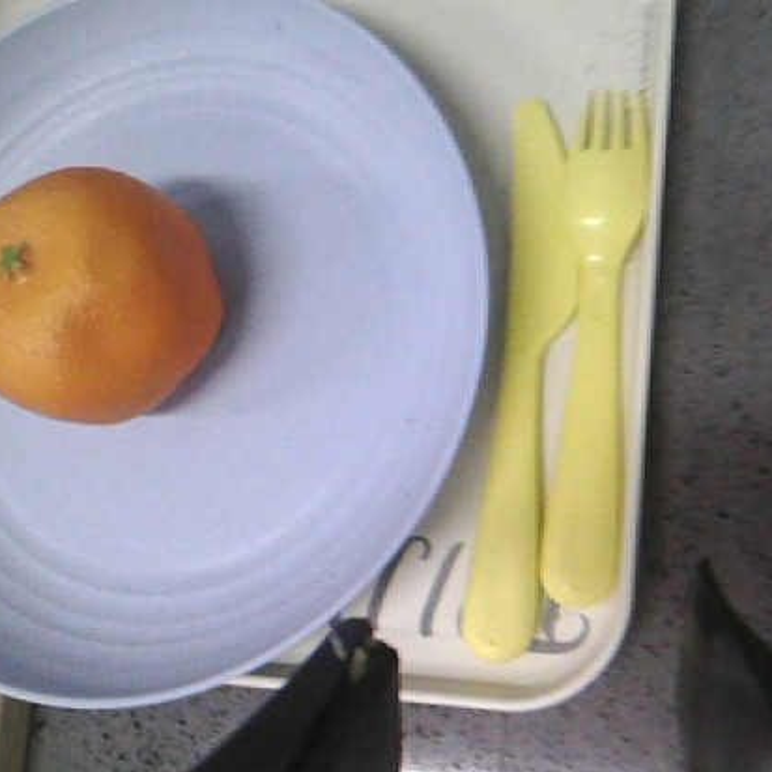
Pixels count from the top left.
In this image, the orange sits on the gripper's left.
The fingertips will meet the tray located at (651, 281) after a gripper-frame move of 4 centimetres right, 2 centimetres up and 17 centimetres forward.
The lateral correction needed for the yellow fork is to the right.
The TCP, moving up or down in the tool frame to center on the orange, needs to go 2 centimetres up.
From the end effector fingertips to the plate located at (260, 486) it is 19 centimetres.
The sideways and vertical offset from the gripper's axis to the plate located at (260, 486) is 8 centimetres left and 5 centimetres down.
